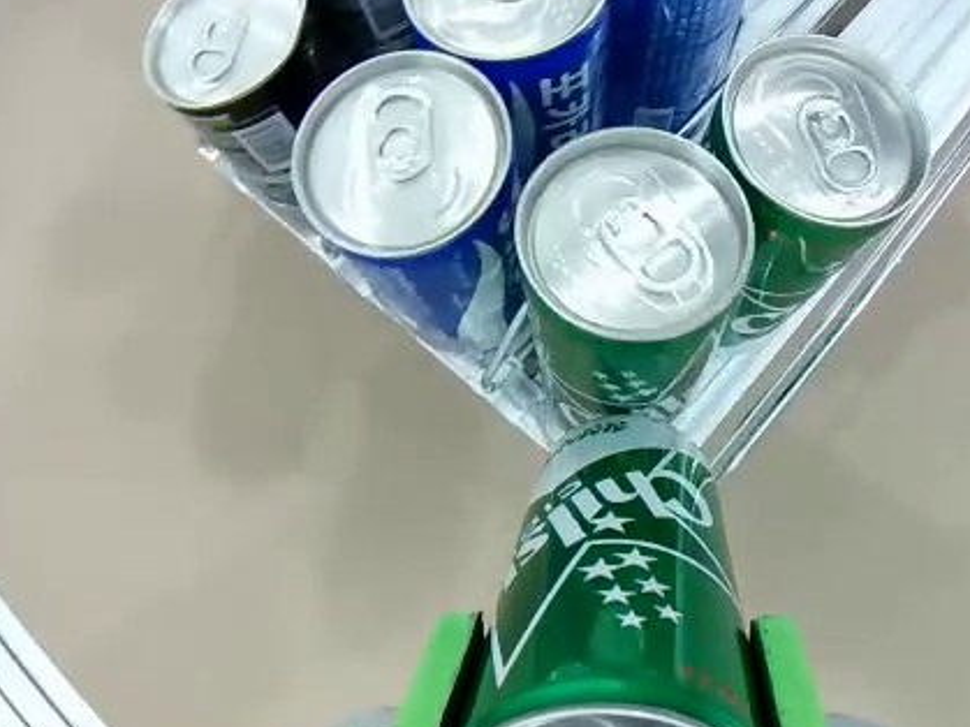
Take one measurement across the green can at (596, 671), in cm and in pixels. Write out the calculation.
Physical size ≈ 4.1 cm
Edges: (482, 671), (748, 671)
Apparent size = 748 - 482 = 266 px
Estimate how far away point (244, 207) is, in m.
0.325
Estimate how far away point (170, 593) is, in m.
0.313
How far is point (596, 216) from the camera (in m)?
0.171
